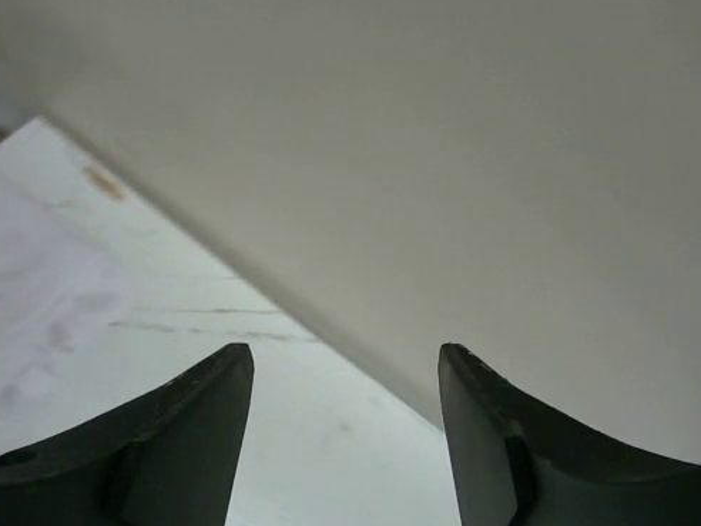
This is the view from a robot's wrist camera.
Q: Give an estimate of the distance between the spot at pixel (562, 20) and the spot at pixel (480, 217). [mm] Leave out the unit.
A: 108
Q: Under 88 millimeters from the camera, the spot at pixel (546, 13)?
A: No
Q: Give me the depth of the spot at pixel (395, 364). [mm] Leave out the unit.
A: 437
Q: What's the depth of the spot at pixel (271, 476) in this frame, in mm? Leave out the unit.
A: 371
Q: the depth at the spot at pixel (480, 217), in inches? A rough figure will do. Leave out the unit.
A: 11
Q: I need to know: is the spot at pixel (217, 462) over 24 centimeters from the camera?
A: No
